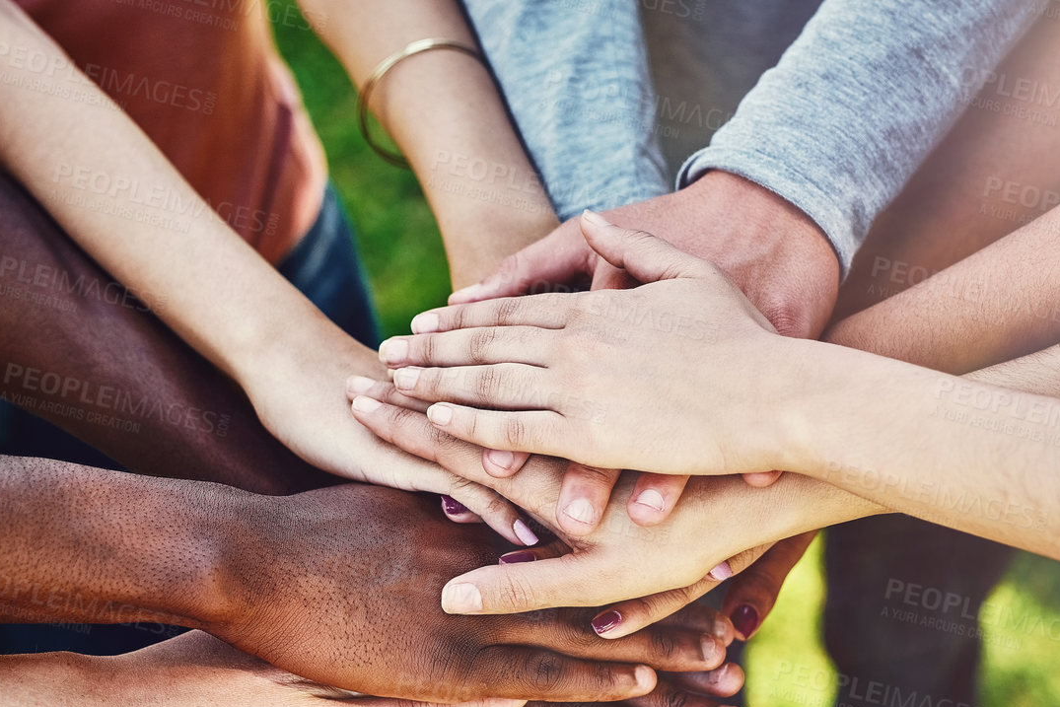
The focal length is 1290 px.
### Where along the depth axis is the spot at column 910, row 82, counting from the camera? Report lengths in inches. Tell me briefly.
19.9 in from the camera.

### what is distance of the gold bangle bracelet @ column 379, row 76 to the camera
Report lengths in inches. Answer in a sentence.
I'd estimate 23.0 in.

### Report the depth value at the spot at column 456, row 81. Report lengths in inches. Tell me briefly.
22.6 in, roughly.

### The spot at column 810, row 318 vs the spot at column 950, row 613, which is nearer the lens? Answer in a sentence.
It looks like the spot at column 810, row 318 is nearer.

